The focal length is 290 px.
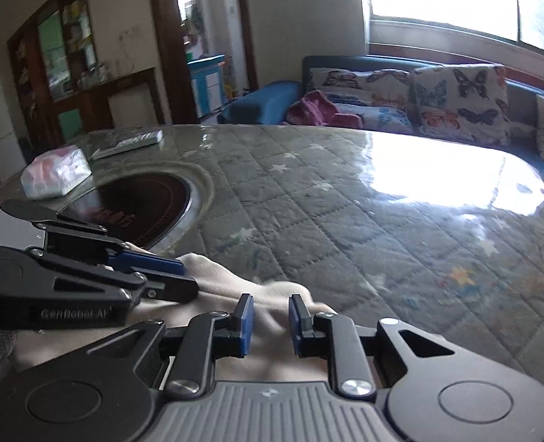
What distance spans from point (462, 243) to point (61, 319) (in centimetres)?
30.5

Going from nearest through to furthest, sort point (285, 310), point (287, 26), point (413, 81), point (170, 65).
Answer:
point (285, 310) → point (413, 81) → point (287, 26) → point (170, 65)

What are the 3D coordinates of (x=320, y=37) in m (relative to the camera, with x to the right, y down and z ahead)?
(0.319, -1.194, 1.628)

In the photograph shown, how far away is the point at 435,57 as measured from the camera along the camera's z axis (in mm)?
1646

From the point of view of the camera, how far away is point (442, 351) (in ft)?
0.217

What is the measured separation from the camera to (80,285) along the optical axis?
116 millimetres

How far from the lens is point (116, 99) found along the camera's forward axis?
7.831 ft

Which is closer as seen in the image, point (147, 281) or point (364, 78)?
point (147, 281)

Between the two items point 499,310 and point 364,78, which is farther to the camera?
point 364,78

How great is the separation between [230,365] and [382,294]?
0.122m

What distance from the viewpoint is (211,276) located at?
0.217 metres

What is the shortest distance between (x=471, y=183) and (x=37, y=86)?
4831mm

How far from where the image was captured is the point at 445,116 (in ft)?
4.457

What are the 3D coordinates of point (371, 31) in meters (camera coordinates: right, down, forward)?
(0.822, -1.563, 1.956)

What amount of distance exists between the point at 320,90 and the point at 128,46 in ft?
5.959

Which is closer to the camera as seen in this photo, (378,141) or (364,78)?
(378,141)

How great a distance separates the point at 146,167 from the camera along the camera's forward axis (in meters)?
0.451

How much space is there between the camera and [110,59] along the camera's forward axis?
2.188 meters

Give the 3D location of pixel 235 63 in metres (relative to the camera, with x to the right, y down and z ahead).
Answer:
(-0.527, -2.326, 3.884)

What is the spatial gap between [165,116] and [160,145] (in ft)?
7.013

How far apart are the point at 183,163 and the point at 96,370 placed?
41.9 centimetres

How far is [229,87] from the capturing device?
12.558 feet

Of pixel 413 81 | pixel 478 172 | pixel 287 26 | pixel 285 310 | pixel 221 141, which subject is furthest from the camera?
pixel 287 26
